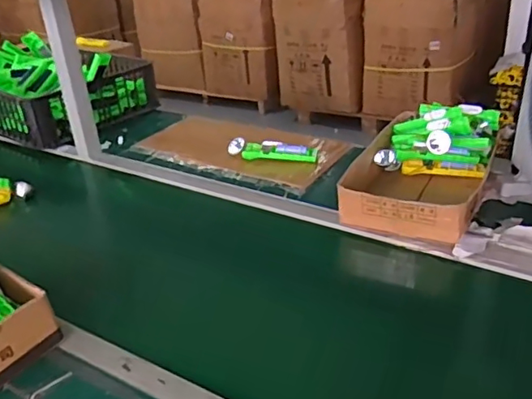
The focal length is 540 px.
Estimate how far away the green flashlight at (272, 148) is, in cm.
122.4
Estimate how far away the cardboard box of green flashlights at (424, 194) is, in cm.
105.1
